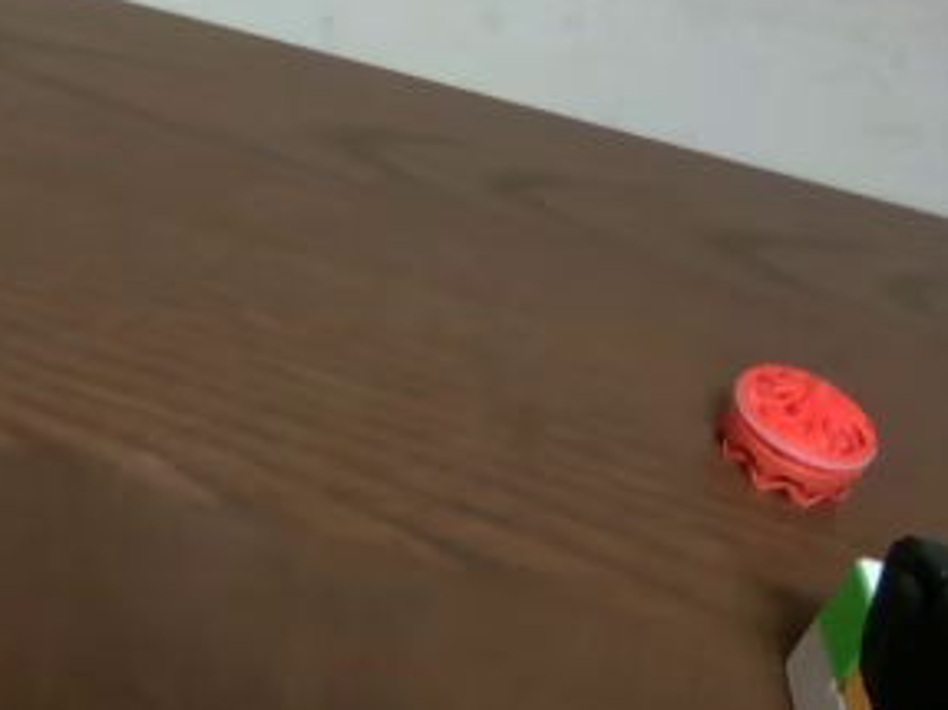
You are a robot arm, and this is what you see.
In the real world, how wide is the orange round toy? Answer: About 5.0 cm.
How far back from the lens is the orange round toy? Answer: About 37.6 cm.
